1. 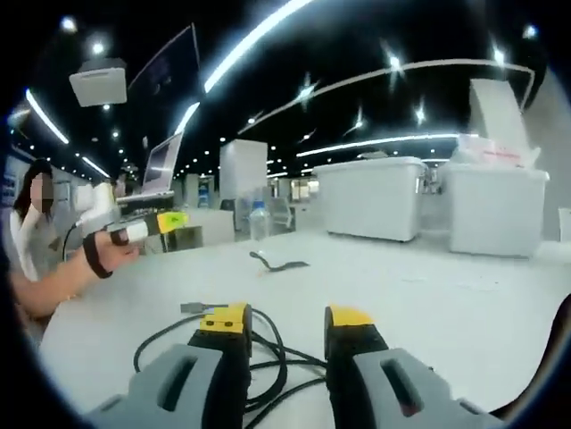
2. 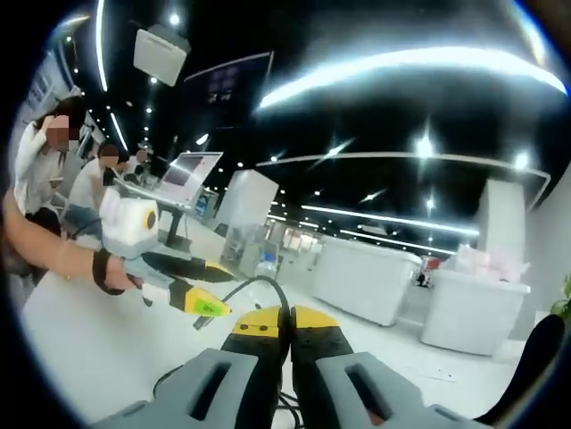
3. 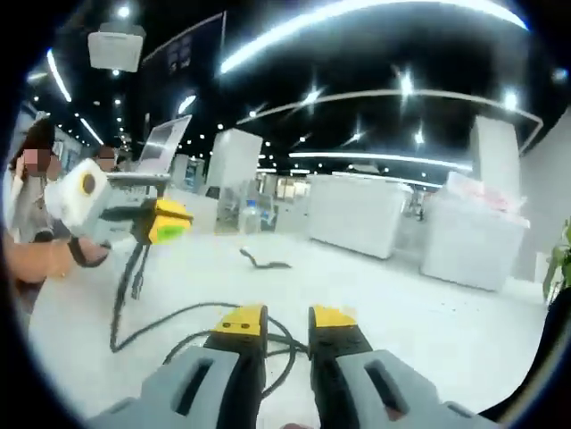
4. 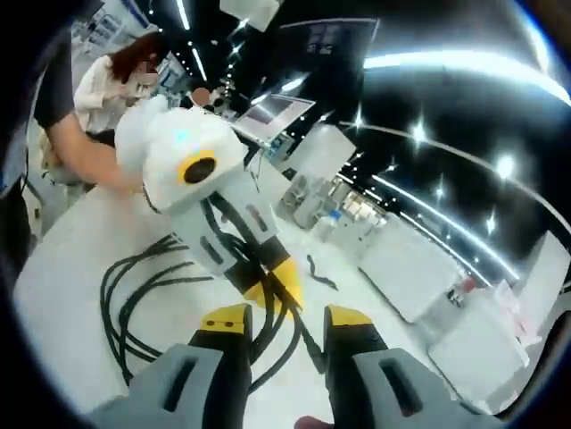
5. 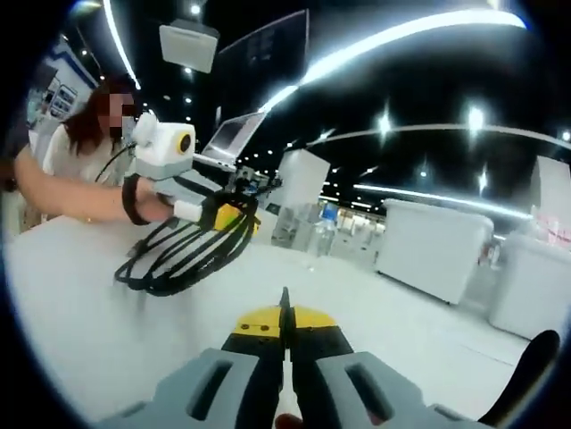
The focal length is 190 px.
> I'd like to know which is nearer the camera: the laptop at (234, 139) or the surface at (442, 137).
laptop at (234, 139)
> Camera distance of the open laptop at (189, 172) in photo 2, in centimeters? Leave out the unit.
68.5
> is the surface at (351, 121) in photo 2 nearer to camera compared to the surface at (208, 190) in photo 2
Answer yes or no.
yes
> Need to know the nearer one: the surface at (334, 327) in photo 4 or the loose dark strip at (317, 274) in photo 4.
surface at (334, 327) in photo 4
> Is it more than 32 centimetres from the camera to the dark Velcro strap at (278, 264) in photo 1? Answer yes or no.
yes
